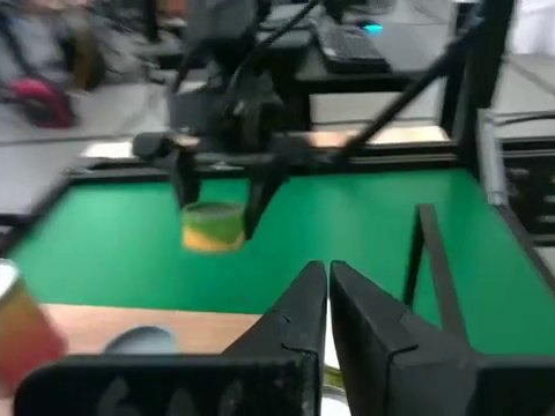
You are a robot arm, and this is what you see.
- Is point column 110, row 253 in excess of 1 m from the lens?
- No.
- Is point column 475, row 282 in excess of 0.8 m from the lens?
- No.
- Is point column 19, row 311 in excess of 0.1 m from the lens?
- Yes.
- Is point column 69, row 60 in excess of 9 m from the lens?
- No.
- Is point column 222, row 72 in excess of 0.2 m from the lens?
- Yes.
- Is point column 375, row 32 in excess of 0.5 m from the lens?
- Yes.
